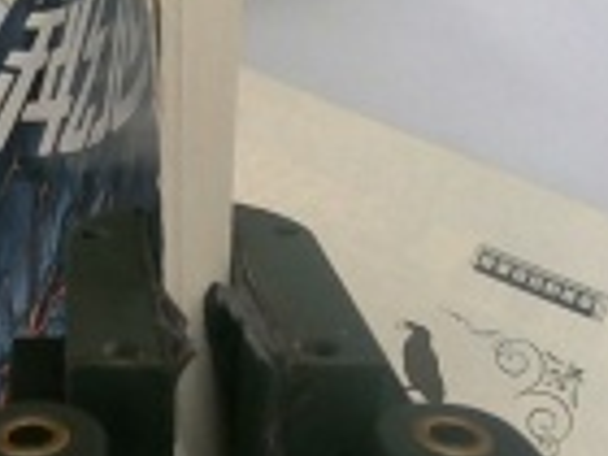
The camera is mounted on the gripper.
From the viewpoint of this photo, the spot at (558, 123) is 0.308 meters away.
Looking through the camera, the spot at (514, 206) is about 0.290 meters away.
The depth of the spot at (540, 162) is 0.300 meters.
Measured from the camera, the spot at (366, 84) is 0.316 meters away.
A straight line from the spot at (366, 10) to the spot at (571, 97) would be 0.072 meters long.
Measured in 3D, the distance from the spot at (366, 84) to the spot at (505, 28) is 0.051 meters.
